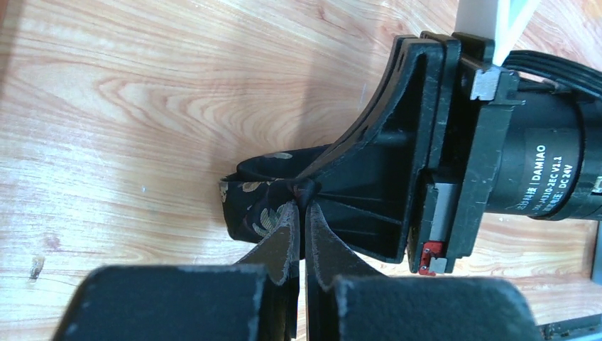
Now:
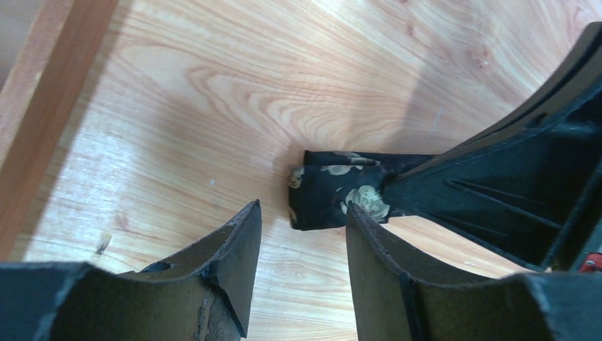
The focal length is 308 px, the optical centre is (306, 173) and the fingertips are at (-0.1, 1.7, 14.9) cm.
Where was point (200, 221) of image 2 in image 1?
[137, 228]
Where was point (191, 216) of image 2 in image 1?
[127, 225]
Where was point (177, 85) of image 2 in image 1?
[87, 99]
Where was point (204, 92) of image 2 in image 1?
[118, 103]
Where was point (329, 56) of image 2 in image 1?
[242, 50]
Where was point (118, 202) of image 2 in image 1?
[46, 224]
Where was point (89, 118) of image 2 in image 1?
out of view
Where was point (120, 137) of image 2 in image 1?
[34, 160]
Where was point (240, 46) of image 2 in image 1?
[147, 52]
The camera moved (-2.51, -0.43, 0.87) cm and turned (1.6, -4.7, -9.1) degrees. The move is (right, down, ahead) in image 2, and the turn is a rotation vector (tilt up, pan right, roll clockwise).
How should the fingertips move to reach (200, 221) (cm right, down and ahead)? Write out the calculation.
Same point in image 1: (137, 228)
Lens distortion: small
Corrected for the turn = (137, 228) rotated by (-1.6, 4.7, 9.1) degrees = (161, 210)
Shift in x = 161 - 200 = -39 px
Pixels from centre = 161 - 306 = -145 px
Depth = (focal length · move right - pixels from centre · move ahead) / shift = (308 · (-2.51) - (-145) · 0.87) / (-39) = (-773.08 - (-126.15)) / (-39) = -646.93 / (-39) = 16.6 cm
Right of the camera = (x - centre x) · depth / focal length = (200 - 306) · 16.6 / 308 = -5.7 cm
Down from the camera = (y - centre y) · depth / focal length = (221 - 173) · 16.6 / 308 = 2.6 cm
From the fingertips = (right, down, depth) - fingertips = (-5.7, 2.6, 16.6) - (-0.1, 1.7, 14.9) = (-5.6, 0.9, 1.7) cm
Would the fingertips close on that exact spot? no
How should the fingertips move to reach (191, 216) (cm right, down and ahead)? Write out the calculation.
Same point in image 1: (127, 225)
Lens distortion: small
Corrected for the turn = (127, 225) rotated by (-1.6, 4.7, 9.1) degrees = (152, 205)
Shift in x = 152 - 191 = -39 px
Pixels from centre = 152 - 306 = -154 px
Depth = (focal length · move right - pixels from centre · move ahead) / shift = (308 · (-2.51) - (-154) · 0.87) / (-39) = (-773.08 - (-133.98)) / (-39) = -639.1 / (-39) = 16.4 cm
Right of the camera = (x - centre x) · depth / focal length = (191 - 306) · 16.4 / 308 = -6.1 cm
Down from the camera = (y - centre y) · depth / focal length = (216 - 173) · 16.4 / 308 = 2.3 cm
From the fingertips = (right, down, depth) - fingertips = (-6.1, 2.3, 16.4) - (-0.1, 1.7, 14.9) = (-6.0, 0.6, 1.5) cm
Would the fingertips close on that exact spot? no
